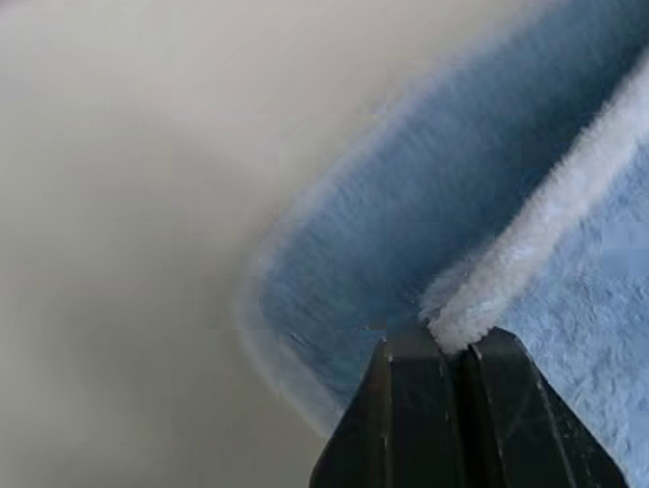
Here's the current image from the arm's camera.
please estimate depth for the spot at (x=189, y=300)
165 millimetres
How far apart are the spot at (x=167, y=366) and the spot at (x=222, y=128) in real space, point to point?
68 millimetres
distance from camera to the spot at (x=222, y=128)?
188 millimetres
If I'm looking through this camera, how far away is the spot at (x=165, y=32)?
205 millimetres
does the camera sit more than 100 millimetres from the spot at (x=439, y=438)
Answer yes or no.
No
Need to know if the spot at (x=464, y=42) is further from the camera than the spot at (x=167, y=366). Answer yes or no.
Yes
Camera distance of the spot at (x=217, y=95)?
194 millimetres
